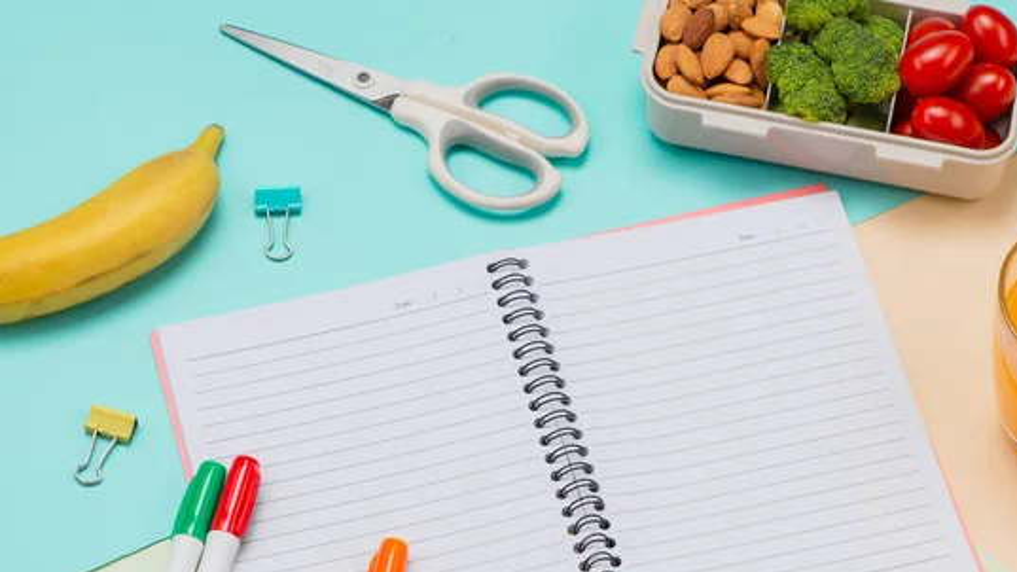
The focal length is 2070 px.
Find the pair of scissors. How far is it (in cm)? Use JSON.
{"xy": [449, 118], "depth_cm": 87.9}
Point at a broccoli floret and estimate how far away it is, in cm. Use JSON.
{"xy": [858, 61], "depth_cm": 84.1}
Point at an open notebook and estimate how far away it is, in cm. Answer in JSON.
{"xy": [565, 461], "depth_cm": 82.0}
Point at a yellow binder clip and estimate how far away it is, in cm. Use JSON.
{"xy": [108, 430], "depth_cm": 83.1}
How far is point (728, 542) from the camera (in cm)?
80.7
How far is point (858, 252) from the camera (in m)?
0.860
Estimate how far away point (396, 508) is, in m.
0.814
